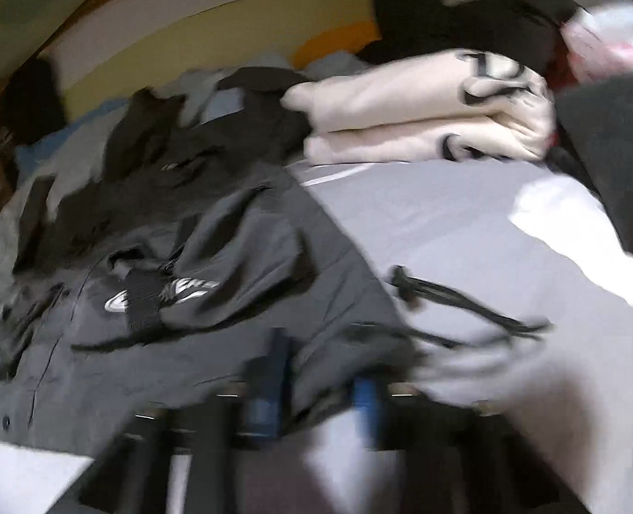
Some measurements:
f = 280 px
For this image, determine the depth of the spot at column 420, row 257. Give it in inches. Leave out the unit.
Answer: 5.8
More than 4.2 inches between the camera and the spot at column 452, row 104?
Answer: Yes.
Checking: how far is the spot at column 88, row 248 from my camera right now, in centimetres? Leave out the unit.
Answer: 37.6
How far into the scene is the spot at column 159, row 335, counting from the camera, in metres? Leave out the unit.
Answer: 0.136
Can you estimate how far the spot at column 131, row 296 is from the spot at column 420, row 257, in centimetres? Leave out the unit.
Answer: 16.7
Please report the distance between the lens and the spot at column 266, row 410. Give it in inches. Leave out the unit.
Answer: 3.0
